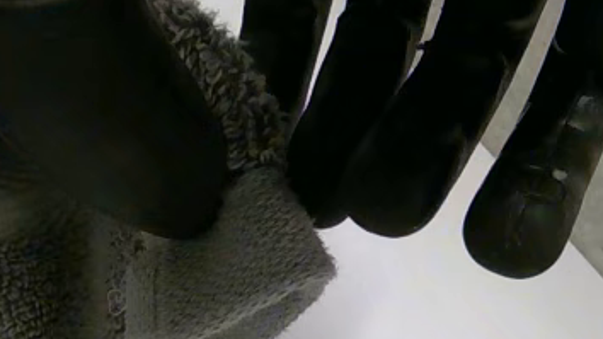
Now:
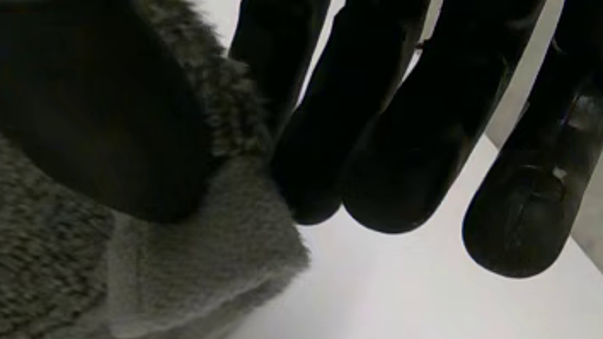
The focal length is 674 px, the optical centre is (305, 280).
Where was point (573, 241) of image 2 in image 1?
out of view
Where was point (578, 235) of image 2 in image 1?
out of view
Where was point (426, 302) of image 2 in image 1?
out of view
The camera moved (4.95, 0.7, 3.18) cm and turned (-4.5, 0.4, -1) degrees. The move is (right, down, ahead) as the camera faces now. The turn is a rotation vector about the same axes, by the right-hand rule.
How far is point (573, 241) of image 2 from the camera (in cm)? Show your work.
Same point in image 1: out of view, so can't triangulate
Estimated depth ≈ 56.6 cm
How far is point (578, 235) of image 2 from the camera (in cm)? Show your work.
Same point in image 1: out of view, so can't triangulate
Estimated depth ≈ 57.2 cm
